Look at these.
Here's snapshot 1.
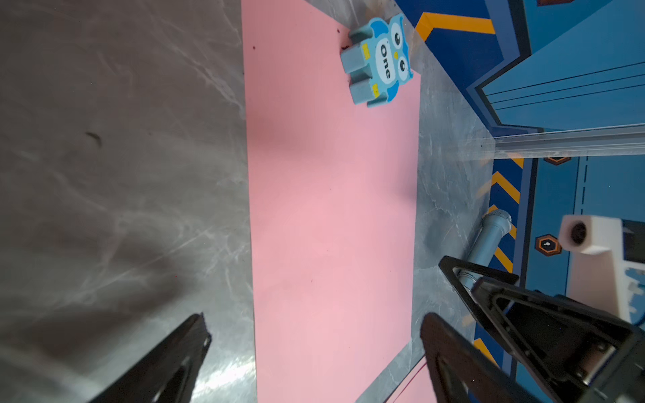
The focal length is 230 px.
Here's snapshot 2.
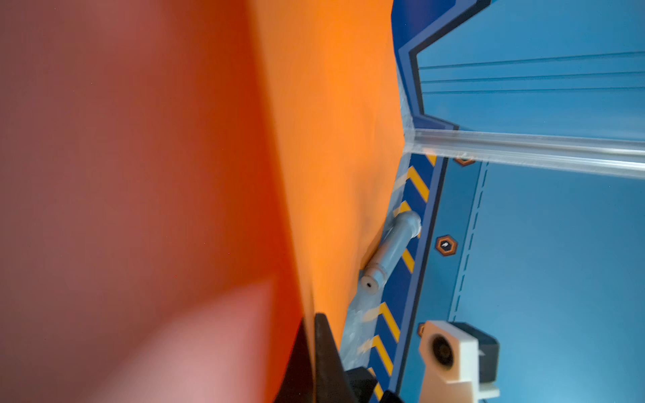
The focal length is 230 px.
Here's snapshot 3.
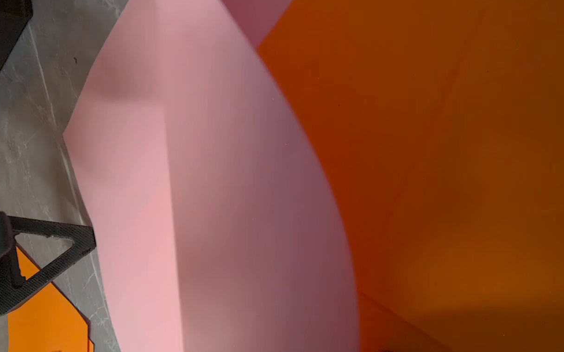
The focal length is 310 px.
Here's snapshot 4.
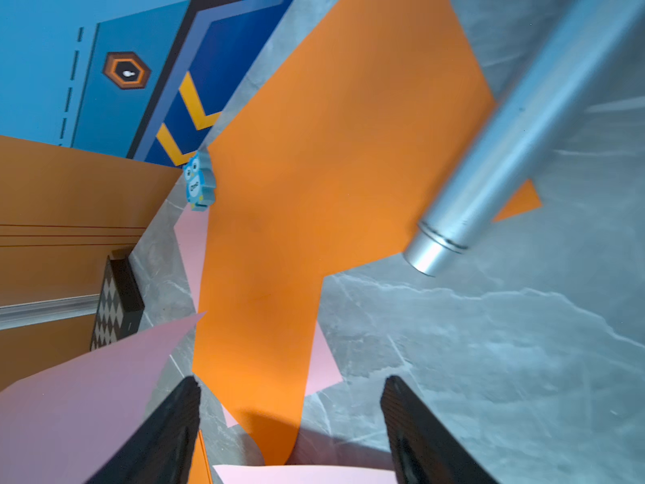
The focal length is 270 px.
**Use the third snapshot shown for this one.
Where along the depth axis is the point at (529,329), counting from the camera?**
Roughly 3in.

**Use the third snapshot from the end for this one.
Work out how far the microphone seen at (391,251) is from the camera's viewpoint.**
Roughly 14in.

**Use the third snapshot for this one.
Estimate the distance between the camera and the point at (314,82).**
Roughly 5in.

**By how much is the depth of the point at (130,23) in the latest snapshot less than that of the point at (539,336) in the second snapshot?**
8in.

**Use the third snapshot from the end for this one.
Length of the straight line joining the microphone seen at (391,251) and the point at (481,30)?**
Roughly 11in.

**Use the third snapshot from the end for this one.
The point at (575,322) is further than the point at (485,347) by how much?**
Roughly 10in.

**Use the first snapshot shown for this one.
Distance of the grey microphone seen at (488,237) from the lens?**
Roughly 17in.

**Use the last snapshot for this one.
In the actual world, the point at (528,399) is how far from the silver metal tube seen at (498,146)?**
Roughly 5in.

